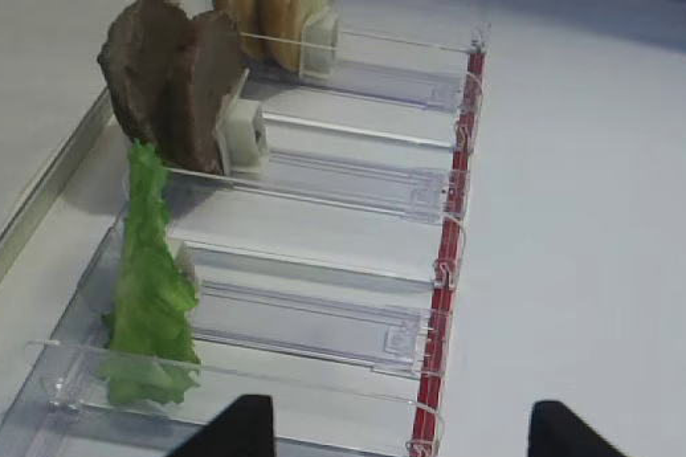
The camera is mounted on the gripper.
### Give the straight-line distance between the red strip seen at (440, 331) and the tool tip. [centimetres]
About 22.2 centimeters.

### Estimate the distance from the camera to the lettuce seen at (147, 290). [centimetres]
About 26.1 centimeters.

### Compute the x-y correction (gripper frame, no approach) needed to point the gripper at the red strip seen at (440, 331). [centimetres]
1.8 centimeters right, 7.5 centimeters down.

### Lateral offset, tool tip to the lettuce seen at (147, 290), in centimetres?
10.4 centimeters left.

